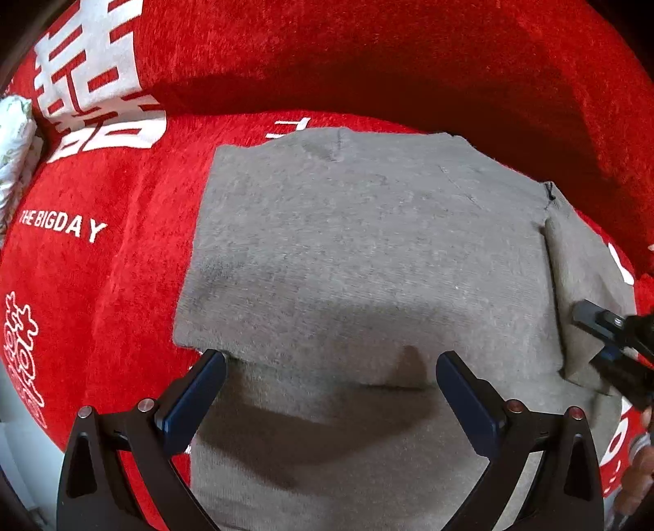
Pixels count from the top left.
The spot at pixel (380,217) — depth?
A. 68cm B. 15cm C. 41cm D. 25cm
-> B
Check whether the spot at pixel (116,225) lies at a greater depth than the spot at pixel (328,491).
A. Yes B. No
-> A
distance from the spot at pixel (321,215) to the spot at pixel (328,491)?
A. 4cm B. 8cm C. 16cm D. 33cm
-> C
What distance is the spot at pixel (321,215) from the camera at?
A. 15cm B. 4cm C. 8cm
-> A
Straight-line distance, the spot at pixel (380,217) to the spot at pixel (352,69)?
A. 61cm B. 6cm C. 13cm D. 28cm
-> C
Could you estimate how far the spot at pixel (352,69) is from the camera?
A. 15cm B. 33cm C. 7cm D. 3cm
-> A
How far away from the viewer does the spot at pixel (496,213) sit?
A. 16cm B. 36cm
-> A
